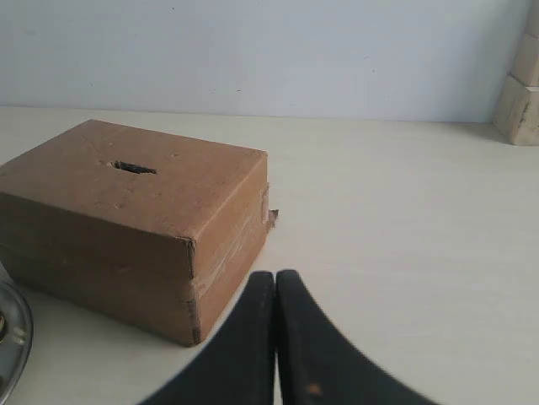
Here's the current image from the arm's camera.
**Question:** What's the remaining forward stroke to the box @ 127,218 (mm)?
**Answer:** 151 mm.

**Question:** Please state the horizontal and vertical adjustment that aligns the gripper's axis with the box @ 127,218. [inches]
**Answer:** Left 3.6 in; down 1.7 in.

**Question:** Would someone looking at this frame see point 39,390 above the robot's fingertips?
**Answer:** No.

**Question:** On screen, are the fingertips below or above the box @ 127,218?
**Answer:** Below.

